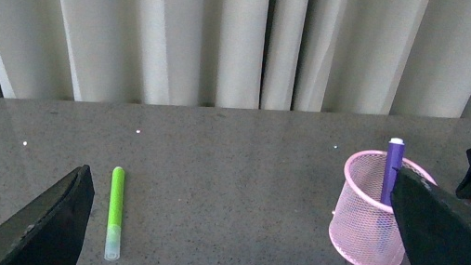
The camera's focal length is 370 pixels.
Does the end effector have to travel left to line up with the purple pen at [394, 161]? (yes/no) No
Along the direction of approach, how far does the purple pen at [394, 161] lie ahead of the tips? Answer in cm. Around 23 centimeters
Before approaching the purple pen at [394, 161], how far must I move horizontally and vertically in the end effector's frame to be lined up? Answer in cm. 19 centimeters right, 18 centimeters down
